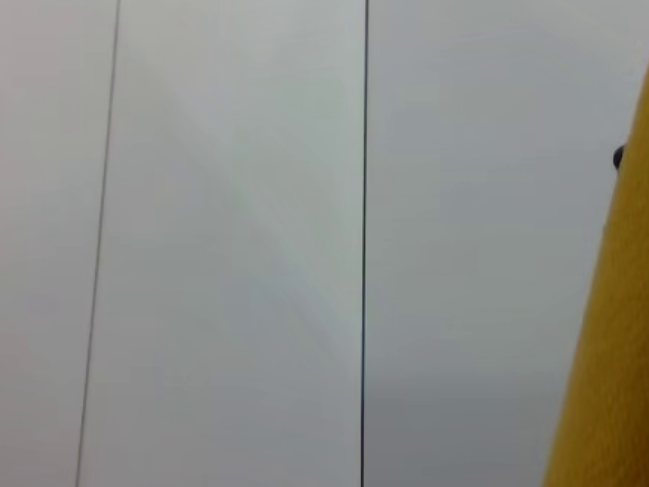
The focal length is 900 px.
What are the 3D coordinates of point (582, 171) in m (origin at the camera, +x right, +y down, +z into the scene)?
(0.254, -0.071, 0.891)

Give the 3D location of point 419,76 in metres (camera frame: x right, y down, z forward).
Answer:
(0.101, -0.178, 0.965)

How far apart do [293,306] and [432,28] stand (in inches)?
14.07

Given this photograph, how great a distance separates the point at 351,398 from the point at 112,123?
0.351 m

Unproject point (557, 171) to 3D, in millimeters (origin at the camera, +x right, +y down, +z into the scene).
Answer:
(232, -72, 900)

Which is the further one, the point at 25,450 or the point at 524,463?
the point at 524,463

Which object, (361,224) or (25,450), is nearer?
(25,450)

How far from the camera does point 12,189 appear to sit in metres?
0.591

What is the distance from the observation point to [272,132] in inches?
32.51

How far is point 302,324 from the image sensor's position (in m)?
0.819

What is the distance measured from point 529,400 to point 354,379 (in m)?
0.169

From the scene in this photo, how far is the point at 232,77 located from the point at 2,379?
13.77 inches

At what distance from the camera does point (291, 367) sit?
31.19 inches

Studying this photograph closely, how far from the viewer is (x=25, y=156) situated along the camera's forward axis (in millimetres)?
604

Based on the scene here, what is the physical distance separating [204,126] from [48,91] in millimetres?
152

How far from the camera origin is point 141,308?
661mm

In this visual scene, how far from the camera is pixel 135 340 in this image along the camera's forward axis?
650mm

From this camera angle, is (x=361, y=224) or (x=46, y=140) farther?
(x=361, y=224)

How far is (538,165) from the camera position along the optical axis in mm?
908

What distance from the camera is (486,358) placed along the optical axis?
0.888 metres

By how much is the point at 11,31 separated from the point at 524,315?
20.96 inches
